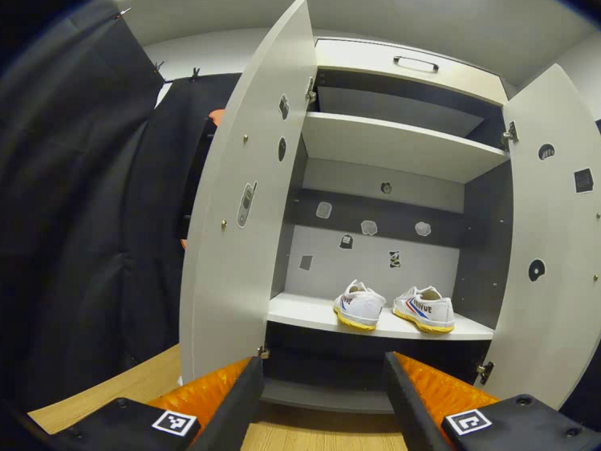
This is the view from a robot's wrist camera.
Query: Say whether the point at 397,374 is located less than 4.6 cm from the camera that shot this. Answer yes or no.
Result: No
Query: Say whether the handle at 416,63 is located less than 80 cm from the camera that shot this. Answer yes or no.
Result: Yes
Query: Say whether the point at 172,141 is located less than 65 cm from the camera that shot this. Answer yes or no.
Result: No
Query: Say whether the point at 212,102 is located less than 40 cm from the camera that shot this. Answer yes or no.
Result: No
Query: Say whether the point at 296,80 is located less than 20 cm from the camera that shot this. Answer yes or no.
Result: No
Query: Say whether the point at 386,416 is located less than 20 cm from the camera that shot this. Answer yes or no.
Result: No
